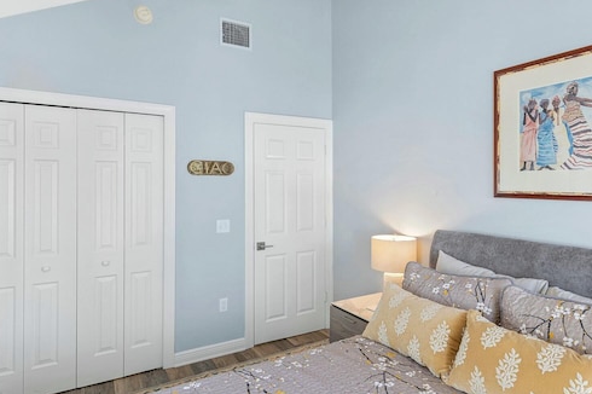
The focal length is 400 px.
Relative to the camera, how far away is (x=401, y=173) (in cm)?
294

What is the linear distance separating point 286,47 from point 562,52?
7.32ft

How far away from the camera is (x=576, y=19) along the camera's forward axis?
1.84m

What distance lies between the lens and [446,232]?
8.16ft

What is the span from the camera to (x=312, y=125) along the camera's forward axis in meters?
3.65

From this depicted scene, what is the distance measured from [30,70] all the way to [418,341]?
280 cm

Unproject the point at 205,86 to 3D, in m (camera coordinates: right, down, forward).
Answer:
(-0.71, -0.88, 3.18)

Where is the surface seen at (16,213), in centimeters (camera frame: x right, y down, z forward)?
(-177, 10, 265)

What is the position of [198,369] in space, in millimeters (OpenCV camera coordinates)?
(-736, 1314, 3117)

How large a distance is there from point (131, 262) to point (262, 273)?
1060 millimetres

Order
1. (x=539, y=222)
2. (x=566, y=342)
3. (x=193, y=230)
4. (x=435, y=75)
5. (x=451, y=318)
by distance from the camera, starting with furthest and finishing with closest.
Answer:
(x=193, y=230) → (x=435, y=75) → (x=539, y=222) → (x=451, y=318) → (x=566, y=342)

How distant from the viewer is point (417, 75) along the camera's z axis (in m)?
2.78

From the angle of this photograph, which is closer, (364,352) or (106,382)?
(364,352)

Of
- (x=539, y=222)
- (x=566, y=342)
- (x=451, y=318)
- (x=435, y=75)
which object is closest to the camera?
(x=566, y=342)

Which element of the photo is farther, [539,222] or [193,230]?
[193,230]

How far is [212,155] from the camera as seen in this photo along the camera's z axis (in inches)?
127

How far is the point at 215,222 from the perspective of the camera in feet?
10.7

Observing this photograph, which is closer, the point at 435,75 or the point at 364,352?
the point at 364,352

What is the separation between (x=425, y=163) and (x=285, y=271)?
63.2 inches

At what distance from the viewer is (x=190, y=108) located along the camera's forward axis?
3.12 m

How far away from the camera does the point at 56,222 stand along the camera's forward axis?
2.75 meters

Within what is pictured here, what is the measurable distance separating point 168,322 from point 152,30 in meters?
2.18

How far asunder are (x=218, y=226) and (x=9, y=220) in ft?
4.41
